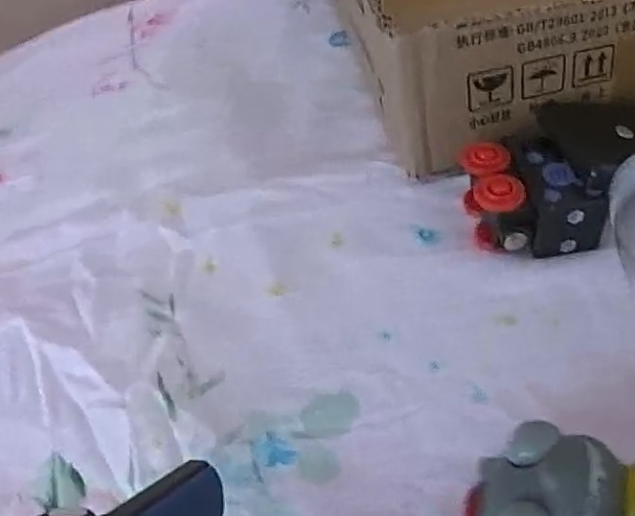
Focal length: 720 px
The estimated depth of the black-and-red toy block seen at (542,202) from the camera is 25.7 cm.
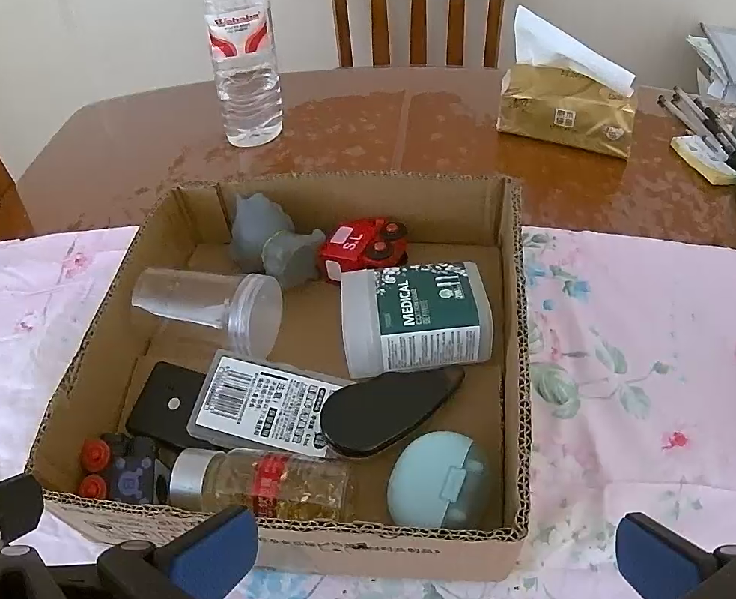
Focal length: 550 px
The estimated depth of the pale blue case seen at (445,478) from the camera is 26.1 cm.
